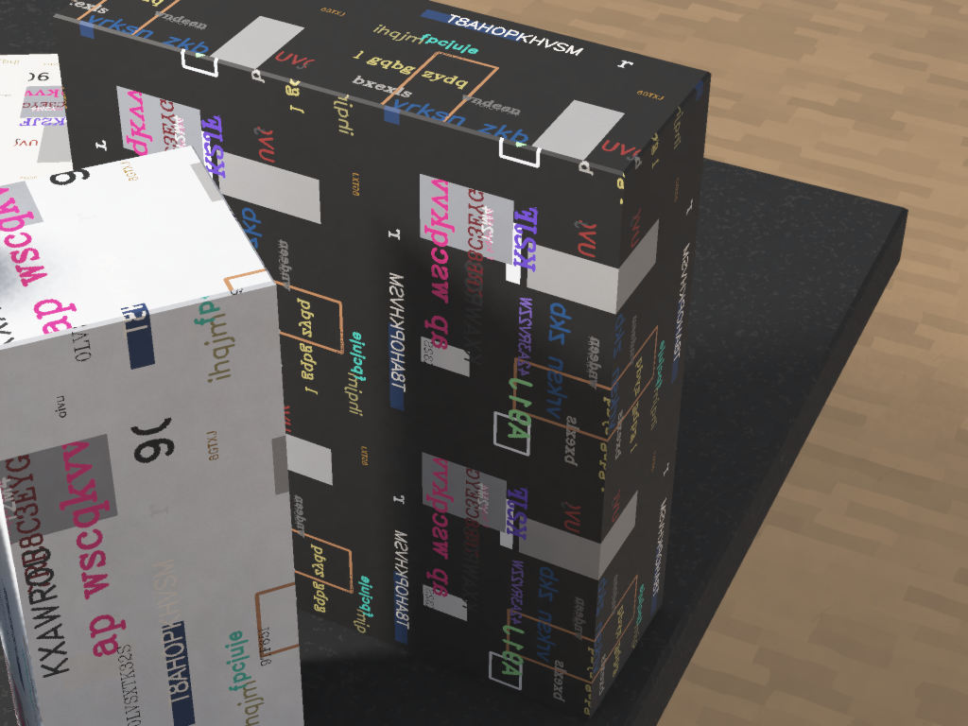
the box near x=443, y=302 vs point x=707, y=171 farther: Point x=707, y=171
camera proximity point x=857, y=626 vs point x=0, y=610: Point x=0, y=610
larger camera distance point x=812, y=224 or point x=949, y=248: Point x=949, y=248
